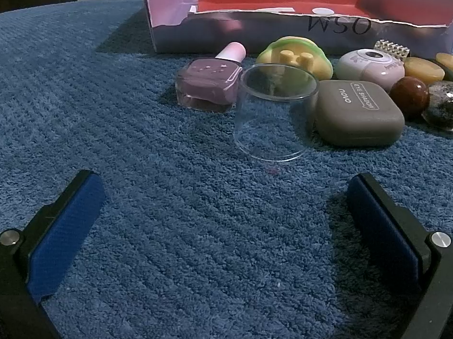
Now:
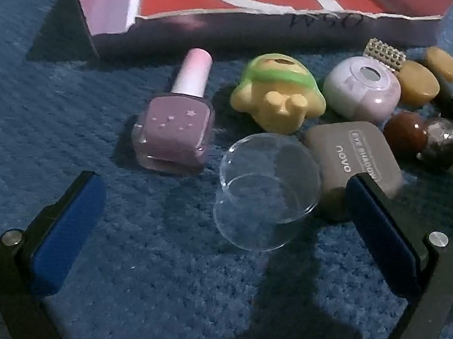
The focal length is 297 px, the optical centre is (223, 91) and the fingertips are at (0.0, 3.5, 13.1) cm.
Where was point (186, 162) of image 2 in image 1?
[216, 100]
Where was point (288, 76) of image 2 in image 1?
[299, 43]
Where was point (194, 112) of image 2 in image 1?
[226, 65]
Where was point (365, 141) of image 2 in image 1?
[365, 88]
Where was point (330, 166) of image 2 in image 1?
[332, 99]
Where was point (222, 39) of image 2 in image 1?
[256, 41]
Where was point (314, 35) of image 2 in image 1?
[332, 43]
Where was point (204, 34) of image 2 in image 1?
[241, 34]
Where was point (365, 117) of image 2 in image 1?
[369, 80]
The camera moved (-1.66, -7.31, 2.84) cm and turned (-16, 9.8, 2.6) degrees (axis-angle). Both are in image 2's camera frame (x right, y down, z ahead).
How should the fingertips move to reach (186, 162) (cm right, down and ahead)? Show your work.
Same point in image 1: (216, 100)
Lens distortion: small
Without the rotation = (216, 100) rotated by (16, -9.8, -2.6) degrees = (162, 16)
Shift in y = 16 - 162 = -146 px
Pixels from centre = 16 - 91 = -75 px
Depth = (focal length * move down - pixels from centre * move ahead) / shift = (297 * (-7.31) - (-75) * 2.84) / (-146) = (-2171.07 - (-213)) / (-146) = -1958.07 / (-146) = 13.4 cm
Right of the camera = (x - centre x) * depth / focal length = (186 - 223) * 13.4 / 297 = -1.7 cm
Down from the camera = (y - centre y) * depth / focal length = (162 - 91) * 13.4 / 297 = 3.2 cm
From the fingertips = (right, down, depth) - fingertips = (-1.7, 3.2, 13.4) - (0.0, 3.5, 13.1) = (-1.7, -0.3, 0.3) cm
Between the fingers? yes
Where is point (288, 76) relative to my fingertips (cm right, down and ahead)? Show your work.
Same point in image 1: (299, 43)
Lens distortion: small
Without the rotation = (299, 43) rotated by (16, -9.8, -2.6) degrees = (246, -48)
Shift in y = -48 - 76 = -124 px
Pixels from centre = -48 - 91 = -139 px
Depth = (focal length * move down - pixels from centre * move ahead) / shift = (297 * (-7.31) - (-139) * 2.84) / (-124) = (-2171.07 - (-394.76)) / (-124) = -1776.31 / (-124) = 14.3 cm
Right of the camera = (x - centre x) * depth / focal length = (288 - 223) * 14.3 / 297 = 3.1 cm
Down from the camera = (y - centre y) * depth / focal length = (76 - 91) * 14.3 / 297 = -0.7 cm
From the fingertips = (right, down, depth) - fingertips = (3.1, -0.7, 14.3) - (0.0, 3.5, 13.1) = (3.1, -4.2, 1.2) cm
Between the fingers? no
